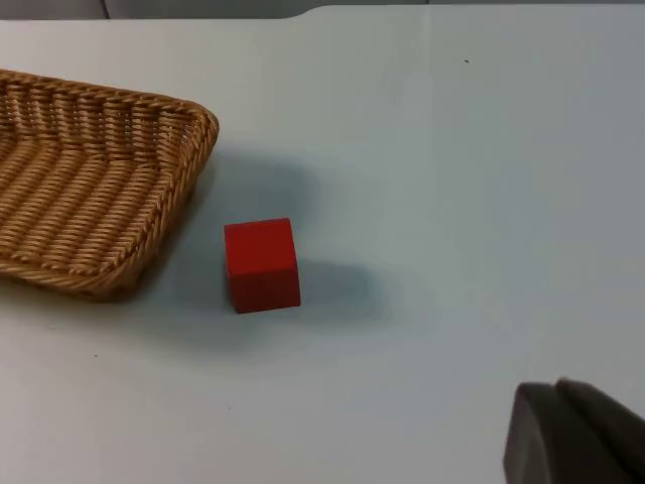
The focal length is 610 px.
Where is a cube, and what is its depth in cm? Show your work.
Location: (263, 264)
Edges: (256, 222), (266, 310)
Size in the image = √((266 - 256)² + (310 - 222)²) = 89 px
Actual size ≈ 6.6 cm
Distance from the camera = focal length × actual size / size in the image = 610 × 6.6 / 89 = 45.2 cm
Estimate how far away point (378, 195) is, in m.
0.533
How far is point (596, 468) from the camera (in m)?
0.088
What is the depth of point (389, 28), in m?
0.697
